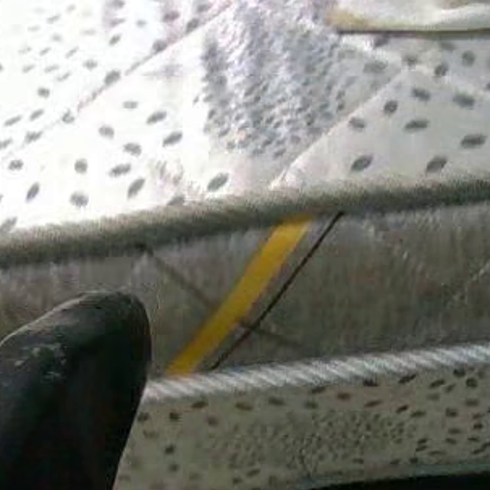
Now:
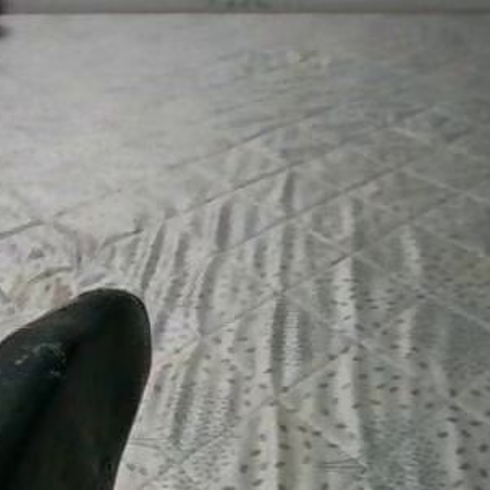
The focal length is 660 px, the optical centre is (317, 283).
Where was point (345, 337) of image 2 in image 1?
out of view
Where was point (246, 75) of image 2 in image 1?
out of view
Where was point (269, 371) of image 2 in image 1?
out of view
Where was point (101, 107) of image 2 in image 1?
out of view
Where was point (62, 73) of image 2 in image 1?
out of view
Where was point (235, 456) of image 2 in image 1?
out of view
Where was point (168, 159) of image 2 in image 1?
out of view
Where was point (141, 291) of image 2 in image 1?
out of view
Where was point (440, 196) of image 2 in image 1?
out of view
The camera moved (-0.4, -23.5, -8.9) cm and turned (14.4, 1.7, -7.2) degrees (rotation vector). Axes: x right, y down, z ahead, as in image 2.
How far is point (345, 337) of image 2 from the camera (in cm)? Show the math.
In image 1: out of view, so can't triangulate
Depth by eye ≈ 58.9 cm
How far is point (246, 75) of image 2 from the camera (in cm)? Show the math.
In image 1: out of view, so can't triangulate
Depth by eye ≈ 107.2 cm
